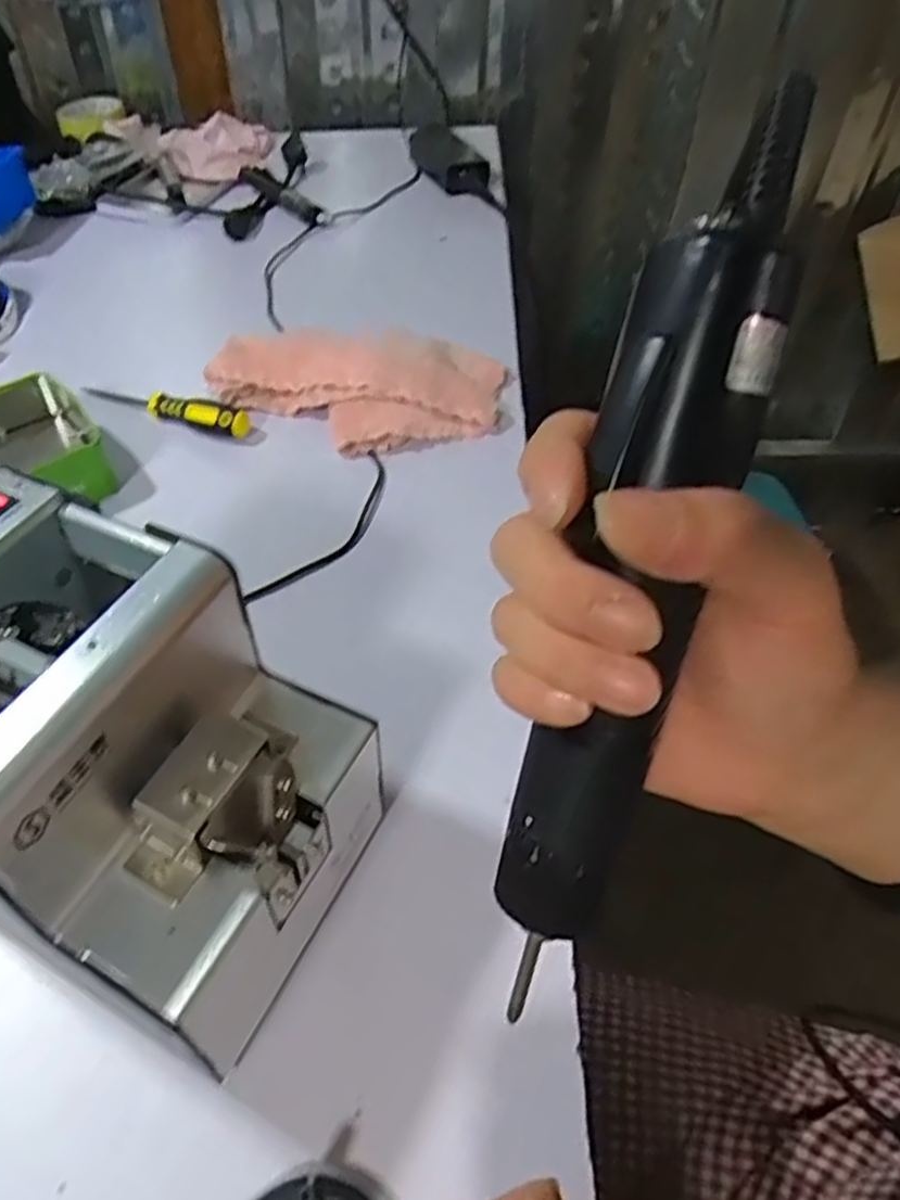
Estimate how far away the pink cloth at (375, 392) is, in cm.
57.6
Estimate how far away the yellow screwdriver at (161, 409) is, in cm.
58.3
